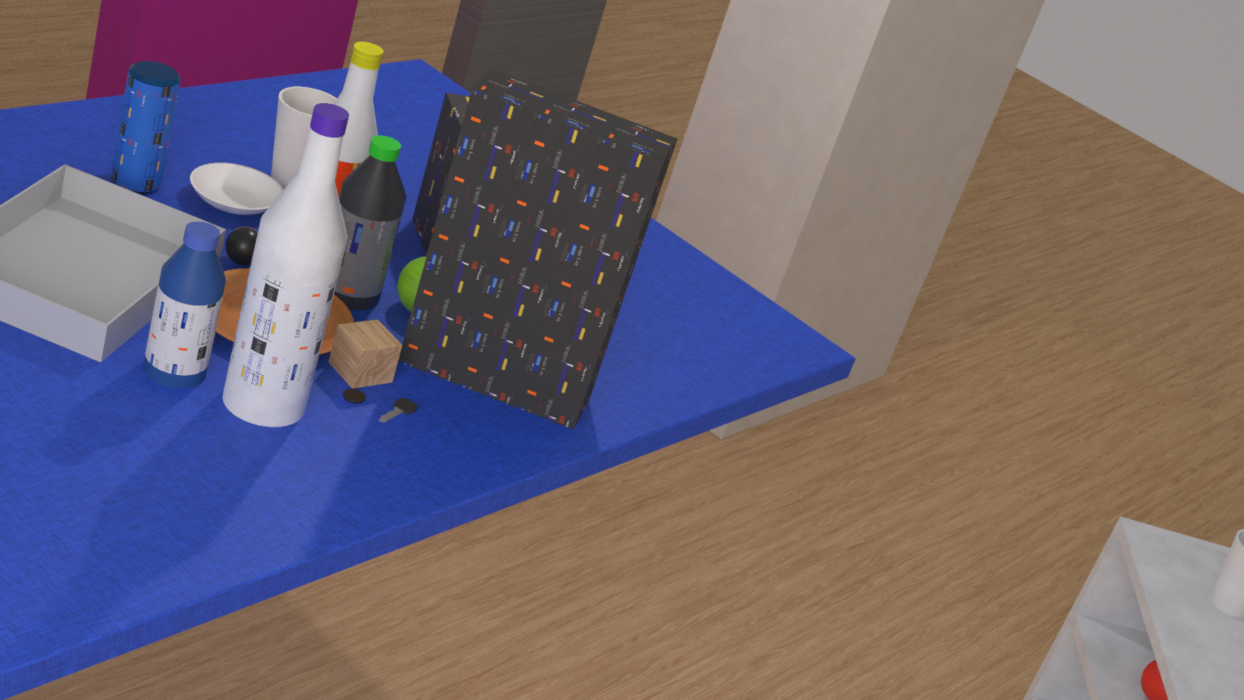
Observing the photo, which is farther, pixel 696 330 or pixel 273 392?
pixel 696 330

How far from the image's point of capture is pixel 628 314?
80.05 inches

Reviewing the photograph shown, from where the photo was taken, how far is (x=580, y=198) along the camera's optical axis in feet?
5.536

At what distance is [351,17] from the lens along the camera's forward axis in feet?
11.910

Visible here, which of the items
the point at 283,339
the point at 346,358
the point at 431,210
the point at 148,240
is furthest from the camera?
the point at 431,210

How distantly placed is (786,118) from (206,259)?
1917mm

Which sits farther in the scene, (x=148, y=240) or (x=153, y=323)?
(x=148, y=240)

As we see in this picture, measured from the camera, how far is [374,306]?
188.7cm

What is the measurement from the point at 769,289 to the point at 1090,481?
0.950 m

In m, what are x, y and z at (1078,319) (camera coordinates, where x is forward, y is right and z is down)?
(4.646, 1.158, -0.078)

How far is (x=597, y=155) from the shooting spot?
1.665 m

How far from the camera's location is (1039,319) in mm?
4577

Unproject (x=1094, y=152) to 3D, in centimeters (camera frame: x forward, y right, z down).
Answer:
(576.8, 148.8, -62.3)

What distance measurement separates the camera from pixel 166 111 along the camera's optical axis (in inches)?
74.82

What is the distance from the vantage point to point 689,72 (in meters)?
5.329

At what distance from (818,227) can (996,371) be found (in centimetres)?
99.0

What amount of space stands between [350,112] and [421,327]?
249 mm
